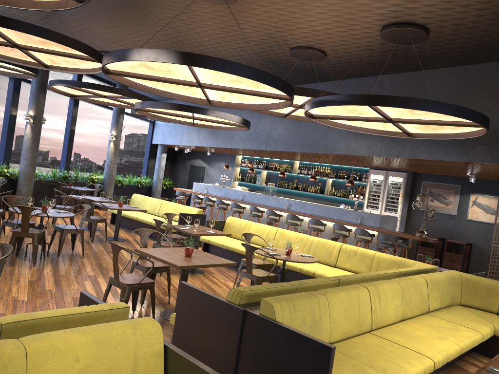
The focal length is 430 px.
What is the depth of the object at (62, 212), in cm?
746.8
